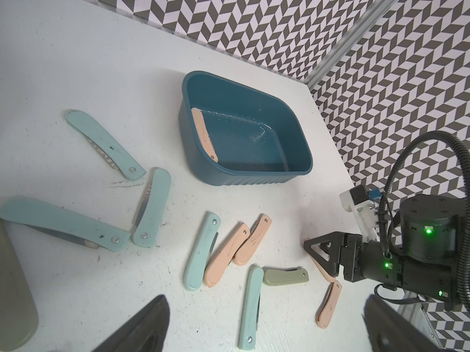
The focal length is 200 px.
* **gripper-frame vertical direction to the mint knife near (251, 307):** down
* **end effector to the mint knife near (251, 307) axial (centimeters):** 11
